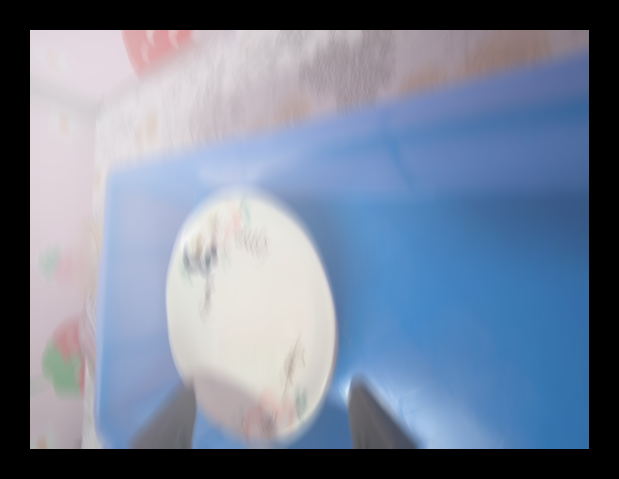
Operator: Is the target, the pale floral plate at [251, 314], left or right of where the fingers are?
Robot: Going by the photo, left.
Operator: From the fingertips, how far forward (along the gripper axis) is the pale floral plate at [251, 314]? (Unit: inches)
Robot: About 4.6 inches, forward only.
